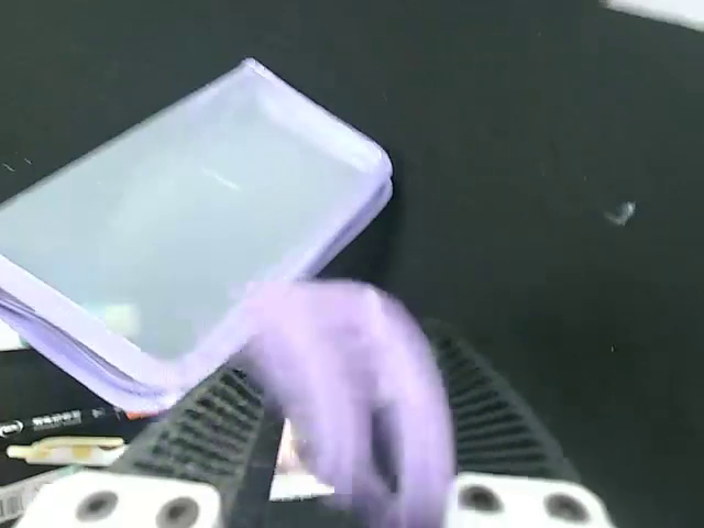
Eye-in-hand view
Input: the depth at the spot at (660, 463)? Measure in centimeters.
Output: The camera is 28.8 cm from the spot at (660, 463).
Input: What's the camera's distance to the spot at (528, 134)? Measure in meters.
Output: Depth: 0.340 m.
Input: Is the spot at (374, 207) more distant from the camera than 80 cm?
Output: No
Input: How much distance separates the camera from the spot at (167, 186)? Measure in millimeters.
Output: Estimated at 318 mm.
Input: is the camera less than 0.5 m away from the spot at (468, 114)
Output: Yes
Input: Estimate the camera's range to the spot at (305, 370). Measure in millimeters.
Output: Roughly 103 mm.
